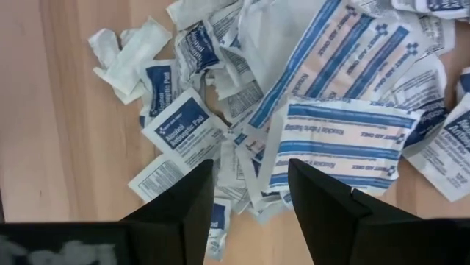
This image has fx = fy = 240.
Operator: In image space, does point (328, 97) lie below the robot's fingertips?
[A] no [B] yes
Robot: A
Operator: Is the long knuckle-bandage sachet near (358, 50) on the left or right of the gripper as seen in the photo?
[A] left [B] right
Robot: B
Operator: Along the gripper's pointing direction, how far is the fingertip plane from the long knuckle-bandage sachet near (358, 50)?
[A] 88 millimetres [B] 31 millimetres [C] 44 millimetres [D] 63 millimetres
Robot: B
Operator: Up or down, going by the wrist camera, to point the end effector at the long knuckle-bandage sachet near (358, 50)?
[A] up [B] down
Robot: A
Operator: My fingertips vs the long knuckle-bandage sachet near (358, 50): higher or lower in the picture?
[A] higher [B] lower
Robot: B
